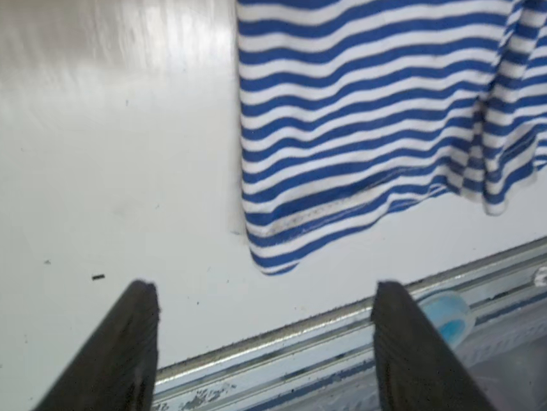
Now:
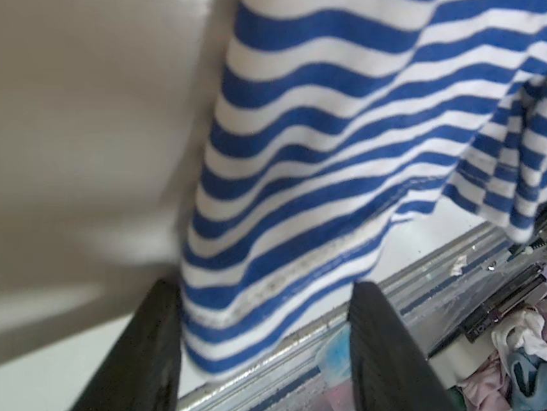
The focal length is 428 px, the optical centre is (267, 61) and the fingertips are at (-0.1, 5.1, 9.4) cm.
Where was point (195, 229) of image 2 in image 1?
[239, 184]
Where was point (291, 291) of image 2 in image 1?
[309, 227]
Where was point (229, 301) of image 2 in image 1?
[267, 223]
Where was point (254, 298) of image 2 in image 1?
[283, 225]
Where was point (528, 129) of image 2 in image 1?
[484, 131]
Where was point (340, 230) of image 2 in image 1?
[340, 194]
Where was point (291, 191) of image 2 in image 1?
[299, 166]
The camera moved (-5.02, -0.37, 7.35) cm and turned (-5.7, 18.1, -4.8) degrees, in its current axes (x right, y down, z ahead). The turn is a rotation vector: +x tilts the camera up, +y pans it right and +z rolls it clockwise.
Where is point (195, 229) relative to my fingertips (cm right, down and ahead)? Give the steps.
In image 1: (239, 184)
Lens distortion: small
Without the rotation = (239, 184) rotated by (5.7, -18.1, 4.8) degrees = (89, 138)
Disparity in x = 89 − 195 = -106 px
Pixels from centre = 89 − 267 = -178 px
Depth = (focal length × move right − pixels from centre × move ahead) / disparity = (428 × (-5.02) − (-178) × 7.35) / (-106) = (-2148.56 − (-1308.3)) / (-106) = -840.26 / (-106) = 7.9 cm
Right of the camera ≈ -1.3 cm
Down from the camera ≈ 2.9 cm
Offset = (right, down, depth) − fingertips = (-1.3, 2.9, 7.9) − (-0.1, 5.1, 9.4) = (-1.2, -2.2, -1.5) cm
Between the fingers? no
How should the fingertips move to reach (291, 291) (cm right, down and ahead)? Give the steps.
In image 1: (309, 227)
Lens distortion: small
Without the rotation = (309, 227) rotated by (5.7, -18.1, 4.8) degrees = (161, 180)
Disparity in x = 161 − 291 = -130 px
Pixels from centre = 161 − 267 = -106 px
Depth = (focal length × move right − pixels from centre × move ahead) / disparity = (428 × (-5.02) − (-106) × 7.35) / (-130) = (-2148.56 − (-779.1)) / (-130) = -1369.46 / (-130) = 10.5 cm
Right of the camera ≈ 0.6 cm
Down from the camera ≈ 5.3 cm
Offset = (right, down, depth) − fingertips = (0.6, 5.3, 10.5) − (-0.1, 5.1, 9.4) = (0.7, 0.2, 1.1) cm
Between the fingers? maybe
